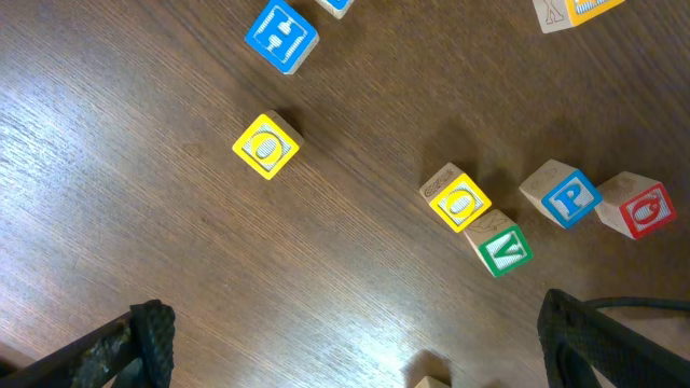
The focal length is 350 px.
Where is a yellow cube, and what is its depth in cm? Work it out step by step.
Pixel: (270, 143)
Opposite edges: (249, 126), (286, 161)
Size in the image = √((286 - 249)² + (161 - 126)²) = 51 px
Real size ≈ 3.0 cm
Depth = focal length · real size / size in the image = 350 · 3.0 / 51 = 20.6 cm
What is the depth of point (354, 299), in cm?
28.2
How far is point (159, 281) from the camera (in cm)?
27.6
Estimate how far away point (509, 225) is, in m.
0.233
